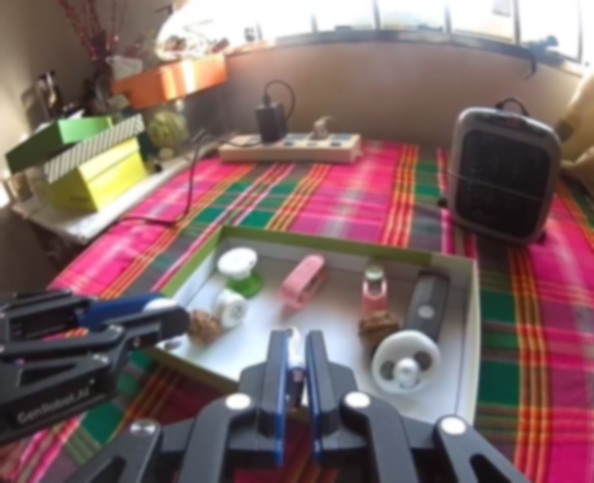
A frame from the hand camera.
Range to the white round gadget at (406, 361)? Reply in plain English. 171mm.
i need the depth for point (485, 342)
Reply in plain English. About 195mm.
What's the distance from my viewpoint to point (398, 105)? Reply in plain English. I'd say 551mm.
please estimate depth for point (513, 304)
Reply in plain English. Estimated at 218mm.
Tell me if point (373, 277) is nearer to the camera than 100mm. no
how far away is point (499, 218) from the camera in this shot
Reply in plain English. Estimated at 265mm.
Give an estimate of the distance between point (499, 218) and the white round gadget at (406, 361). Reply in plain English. Somewhere around 194mm.
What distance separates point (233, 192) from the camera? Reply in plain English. Estimated at 442mm.
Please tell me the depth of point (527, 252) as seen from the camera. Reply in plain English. 264mm.
